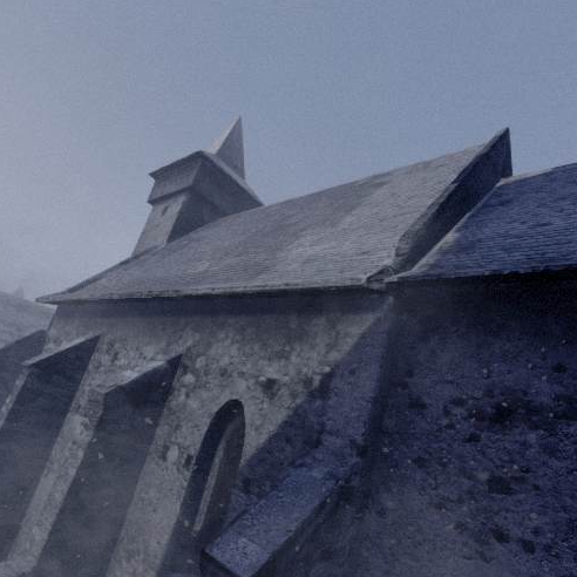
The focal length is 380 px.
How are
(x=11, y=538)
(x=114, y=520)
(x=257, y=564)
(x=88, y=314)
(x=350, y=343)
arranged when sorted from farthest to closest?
(x=88, y=314), (x=11, y=538), (x=114, y=520), (x=350, y=343), (x=257, y=564)

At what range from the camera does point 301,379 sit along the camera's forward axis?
5184mm

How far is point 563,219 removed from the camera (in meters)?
5.01

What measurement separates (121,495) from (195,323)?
3275 millimetres

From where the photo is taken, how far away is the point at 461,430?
385cm

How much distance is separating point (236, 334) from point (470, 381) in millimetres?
3925

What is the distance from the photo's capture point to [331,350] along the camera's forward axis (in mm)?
5064

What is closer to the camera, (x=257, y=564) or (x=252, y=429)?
(x=257, y=564)

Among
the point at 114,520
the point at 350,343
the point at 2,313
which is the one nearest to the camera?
the point at 350,343

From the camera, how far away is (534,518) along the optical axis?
123 inches

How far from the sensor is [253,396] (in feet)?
18.6

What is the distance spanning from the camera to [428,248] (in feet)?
18.7

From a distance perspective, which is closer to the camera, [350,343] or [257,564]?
[257,564]

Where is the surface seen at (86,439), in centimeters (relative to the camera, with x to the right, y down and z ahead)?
(-333, 251, 628)

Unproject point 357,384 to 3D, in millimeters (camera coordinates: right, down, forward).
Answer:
(864, 1204, 4562)

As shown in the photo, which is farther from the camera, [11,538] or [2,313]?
[2,313]

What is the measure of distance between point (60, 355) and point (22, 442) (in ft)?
7.02

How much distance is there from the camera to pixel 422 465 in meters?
3.96

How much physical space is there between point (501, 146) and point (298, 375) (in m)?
7.99

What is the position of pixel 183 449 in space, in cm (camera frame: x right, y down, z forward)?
(-174, 271, 621)

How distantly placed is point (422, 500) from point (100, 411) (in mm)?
5292

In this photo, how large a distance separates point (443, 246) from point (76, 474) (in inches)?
267

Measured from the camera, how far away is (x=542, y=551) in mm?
2997
